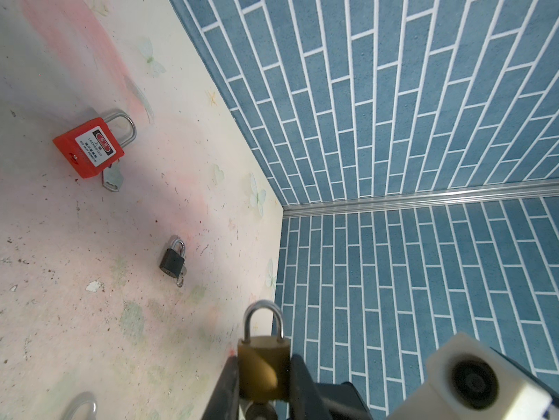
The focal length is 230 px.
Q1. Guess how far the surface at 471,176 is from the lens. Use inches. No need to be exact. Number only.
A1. 28

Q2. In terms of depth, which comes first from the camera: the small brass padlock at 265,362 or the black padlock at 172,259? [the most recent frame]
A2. small brass padlock

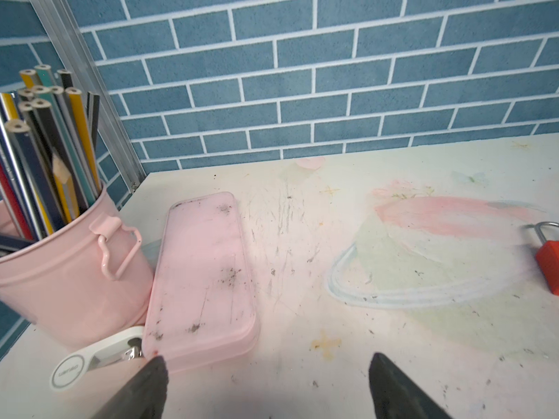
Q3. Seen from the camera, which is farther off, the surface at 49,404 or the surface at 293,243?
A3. surface at 293,243

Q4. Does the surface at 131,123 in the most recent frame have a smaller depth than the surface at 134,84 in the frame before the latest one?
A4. no

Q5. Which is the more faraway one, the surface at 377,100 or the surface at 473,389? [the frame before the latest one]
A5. surface at 377,100

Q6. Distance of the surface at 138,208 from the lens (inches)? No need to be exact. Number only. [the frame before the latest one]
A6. 11

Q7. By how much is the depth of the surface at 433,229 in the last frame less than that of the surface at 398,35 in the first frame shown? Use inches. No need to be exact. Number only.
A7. 6

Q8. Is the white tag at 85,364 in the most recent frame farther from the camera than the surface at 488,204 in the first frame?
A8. no

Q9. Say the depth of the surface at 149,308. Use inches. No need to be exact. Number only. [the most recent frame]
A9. 8

